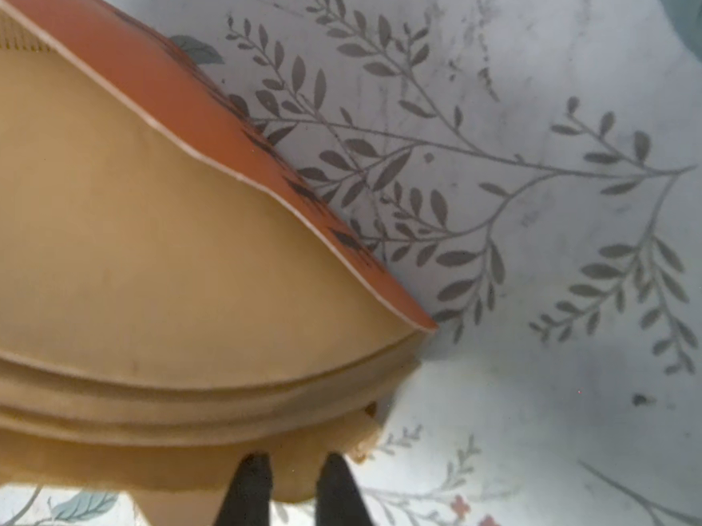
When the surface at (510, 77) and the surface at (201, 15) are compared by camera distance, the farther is the surface at (201, 15).
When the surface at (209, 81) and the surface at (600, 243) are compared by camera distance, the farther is the surface at (209, 81).
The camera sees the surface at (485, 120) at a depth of twelve centimetres.
